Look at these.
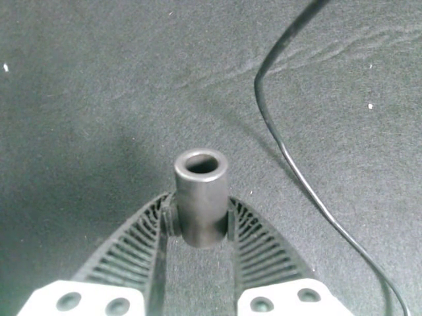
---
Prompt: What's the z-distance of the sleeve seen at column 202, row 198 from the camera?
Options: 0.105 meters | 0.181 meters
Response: 0.105 meters

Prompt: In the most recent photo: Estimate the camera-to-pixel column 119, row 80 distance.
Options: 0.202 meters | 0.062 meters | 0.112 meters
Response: 0.202 meters

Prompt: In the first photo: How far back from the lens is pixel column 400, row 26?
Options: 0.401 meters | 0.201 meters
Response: 0.201 meters

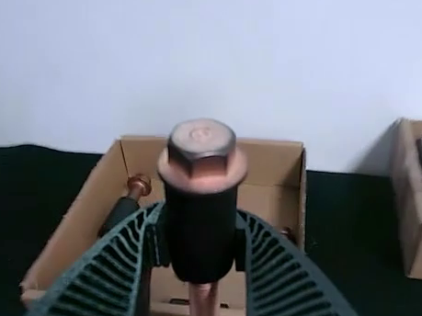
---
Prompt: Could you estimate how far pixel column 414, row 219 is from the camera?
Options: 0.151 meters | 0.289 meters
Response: 0.289 meters

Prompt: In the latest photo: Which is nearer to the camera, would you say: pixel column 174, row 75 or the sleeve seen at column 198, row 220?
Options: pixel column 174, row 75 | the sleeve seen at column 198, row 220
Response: the sleeve seen at column 198, row 220

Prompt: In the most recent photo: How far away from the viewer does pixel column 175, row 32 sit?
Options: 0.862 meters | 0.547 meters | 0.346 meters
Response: 0.346 meters

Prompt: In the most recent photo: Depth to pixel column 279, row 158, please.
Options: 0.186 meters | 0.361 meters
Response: 0.361 meters

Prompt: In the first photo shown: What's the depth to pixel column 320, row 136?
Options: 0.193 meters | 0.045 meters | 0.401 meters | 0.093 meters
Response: 0.193 meters

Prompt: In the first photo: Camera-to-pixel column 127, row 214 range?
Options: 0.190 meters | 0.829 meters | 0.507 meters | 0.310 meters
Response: 0.190 meters

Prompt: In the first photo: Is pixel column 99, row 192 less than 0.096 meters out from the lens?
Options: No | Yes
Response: No

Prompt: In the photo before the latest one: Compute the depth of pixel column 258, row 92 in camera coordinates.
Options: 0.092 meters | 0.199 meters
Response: 0.199 meters

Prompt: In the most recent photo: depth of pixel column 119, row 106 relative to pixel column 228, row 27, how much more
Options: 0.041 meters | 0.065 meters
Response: 0.065 meters

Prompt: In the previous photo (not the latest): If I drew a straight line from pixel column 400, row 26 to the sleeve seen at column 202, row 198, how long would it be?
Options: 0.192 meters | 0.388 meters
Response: 0.192 meters

